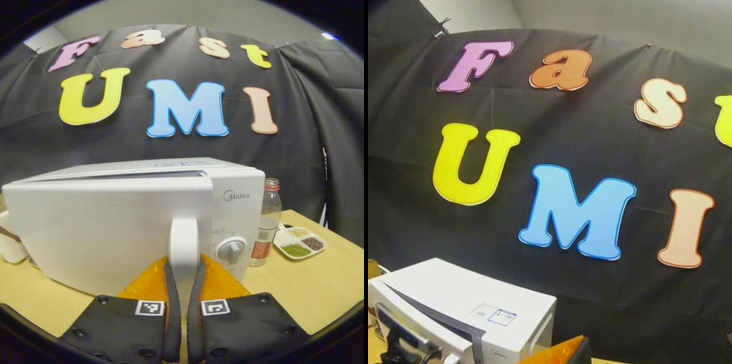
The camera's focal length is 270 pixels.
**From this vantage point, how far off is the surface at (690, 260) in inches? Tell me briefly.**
In this image, the depth of the surface at (690, 260) is roughly 29.2 in.

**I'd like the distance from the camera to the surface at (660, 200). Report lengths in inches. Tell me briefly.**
The surface at (660, 200) sits 31.5 in from the camera.

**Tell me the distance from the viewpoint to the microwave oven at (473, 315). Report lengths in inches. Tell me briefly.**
The microwave oven at (473, 315) has a depth from the camera of 18.8 in.

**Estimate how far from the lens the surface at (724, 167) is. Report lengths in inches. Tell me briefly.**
Measured from the camera, the surface at (724, 167) is 30.7 in away.

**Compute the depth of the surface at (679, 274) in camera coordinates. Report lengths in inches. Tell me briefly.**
From the viewpoint of this photo, the surface at (679, 274) is 28.9 in away.

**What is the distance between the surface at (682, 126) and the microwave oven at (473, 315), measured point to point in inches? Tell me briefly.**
distance from the surface at (682, 126) to the microwave oven at (473, 315) is roughly 35.6 in

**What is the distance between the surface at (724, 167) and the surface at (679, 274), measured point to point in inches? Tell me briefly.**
The distance separating the surface at (724, 167) and the surface at (679, 274) is roughly 18.5 in.

